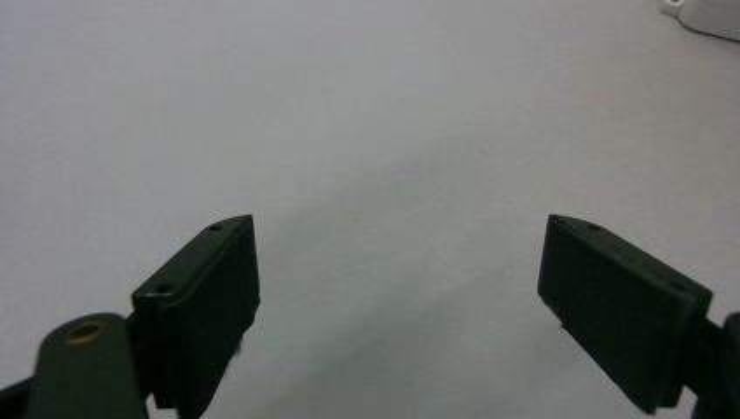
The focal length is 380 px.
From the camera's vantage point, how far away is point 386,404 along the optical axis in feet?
0.384

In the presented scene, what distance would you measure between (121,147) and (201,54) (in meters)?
0.072

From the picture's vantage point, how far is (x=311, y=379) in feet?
0.401

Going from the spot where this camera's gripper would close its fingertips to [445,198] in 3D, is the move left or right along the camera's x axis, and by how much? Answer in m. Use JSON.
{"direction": "right", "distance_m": 0.021}

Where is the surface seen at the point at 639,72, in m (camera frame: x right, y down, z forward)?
(0.130, -0.066, 0.181)

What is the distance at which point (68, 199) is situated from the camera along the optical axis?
17.0 centimetres

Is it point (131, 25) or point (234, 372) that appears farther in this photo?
point (131, 25)

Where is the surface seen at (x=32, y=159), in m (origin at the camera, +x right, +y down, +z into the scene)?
(-0.167, -0.025, 0.185)

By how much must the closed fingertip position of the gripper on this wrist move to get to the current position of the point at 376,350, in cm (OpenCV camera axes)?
(-0.8, 3.9, 1.2)

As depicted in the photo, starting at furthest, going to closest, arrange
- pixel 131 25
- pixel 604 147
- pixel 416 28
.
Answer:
1. pixel 131 25
2. pixel 416 28
3. pixel 604 147

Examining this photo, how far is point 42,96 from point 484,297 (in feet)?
0.835

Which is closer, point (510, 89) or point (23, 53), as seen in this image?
point (510, 89)

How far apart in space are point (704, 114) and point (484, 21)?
0.114 metres

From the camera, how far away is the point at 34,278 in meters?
0.150

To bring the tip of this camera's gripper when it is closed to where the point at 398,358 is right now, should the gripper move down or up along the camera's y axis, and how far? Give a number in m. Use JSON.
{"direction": "down", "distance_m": 0.041}

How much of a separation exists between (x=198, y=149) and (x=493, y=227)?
0.138 metres

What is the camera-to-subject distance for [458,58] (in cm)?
19.7

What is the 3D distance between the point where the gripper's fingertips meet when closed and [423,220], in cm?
3.7

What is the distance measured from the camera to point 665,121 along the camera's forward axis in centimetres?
16.5

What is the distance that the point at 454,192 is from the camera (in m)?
0.154

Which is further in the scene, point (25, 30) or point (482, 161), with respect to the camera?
point (25, 30)

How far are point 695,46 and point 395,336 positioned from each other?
0.206 meters

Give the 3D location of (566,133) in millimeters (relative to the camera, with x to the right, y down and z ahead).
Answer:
(86, -34, 166)

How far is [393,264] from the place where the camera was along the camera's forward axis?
0.141 m

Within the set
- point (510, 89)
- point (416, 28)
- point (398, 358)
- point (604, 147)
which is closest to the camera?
point (398, 358)

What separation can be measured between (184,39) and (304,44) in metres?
0.078

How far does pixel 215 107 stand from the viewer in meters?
0.194
